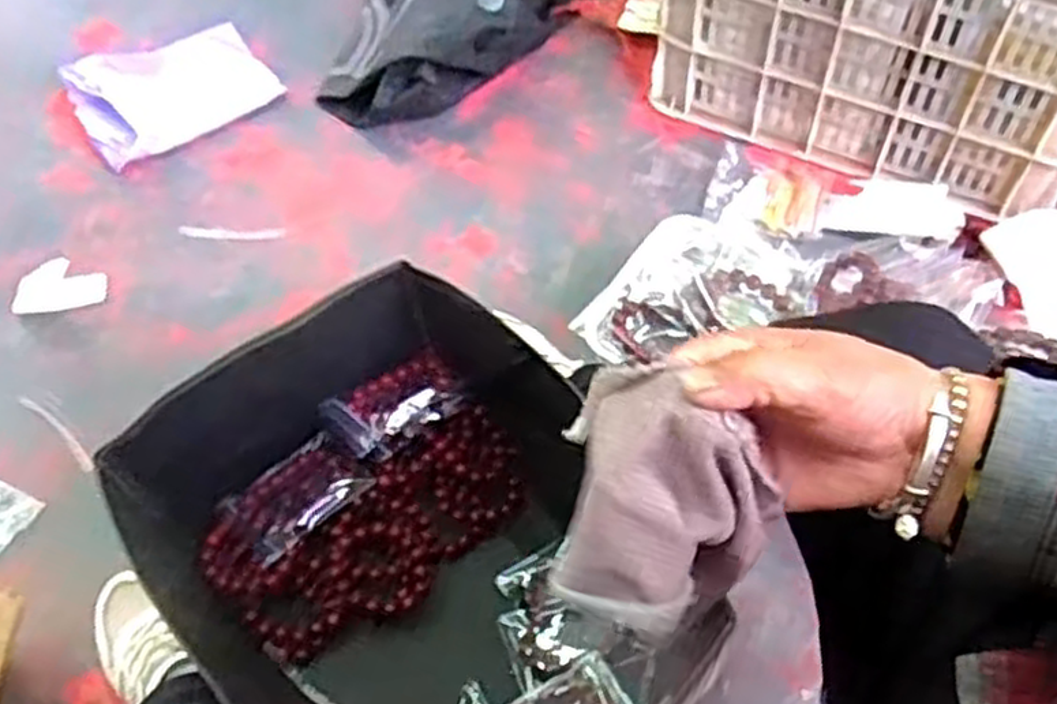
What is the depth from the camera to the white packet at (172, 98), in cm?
108.4
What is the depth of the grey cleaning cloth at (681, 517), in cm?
36.5
